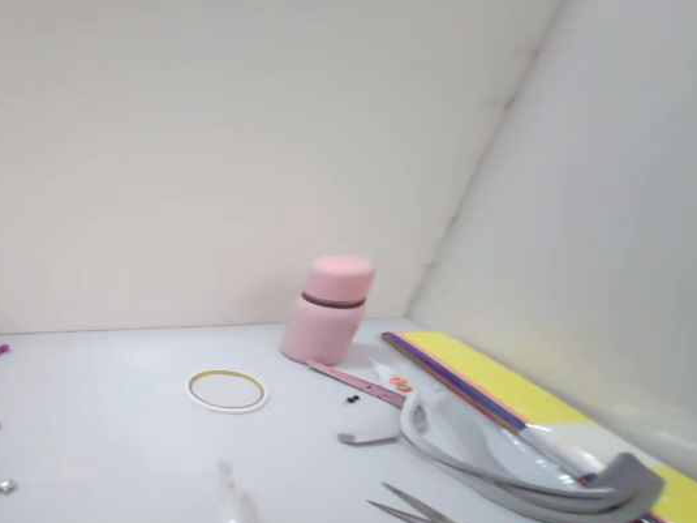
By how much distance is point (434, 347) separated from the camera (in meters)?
1.213

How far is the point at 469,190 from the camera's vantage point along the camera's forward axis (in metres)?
0.688

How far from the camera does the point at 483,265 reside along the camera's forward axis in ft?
2.167

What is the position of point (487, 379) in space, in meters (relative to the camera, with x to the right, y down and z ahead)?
(0.305, 0.367, 1.143)

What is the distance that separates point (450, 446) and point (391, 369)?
14.4 cm

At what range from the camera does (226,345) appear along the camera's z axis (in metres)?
0.525

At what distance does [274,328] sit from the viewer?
0.609 metres

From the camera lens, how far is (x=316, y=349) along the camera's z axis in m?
0.516

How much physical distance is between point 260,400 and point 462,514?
19.4 cm

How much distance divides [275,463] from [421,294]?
1.519 ft

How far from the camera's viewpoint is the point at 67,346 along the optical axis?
42.6 centimetres

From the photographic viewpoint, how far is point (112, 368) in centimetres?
40.4

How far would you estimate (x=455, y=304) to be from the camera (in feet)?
2.249

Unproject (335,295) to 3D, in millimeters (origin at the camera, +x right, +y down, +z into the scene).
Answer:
(-8, 47, 497)

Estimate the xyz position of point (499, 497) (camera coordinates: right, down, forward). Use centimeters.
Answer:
(12.2, 25.1, 37.5)
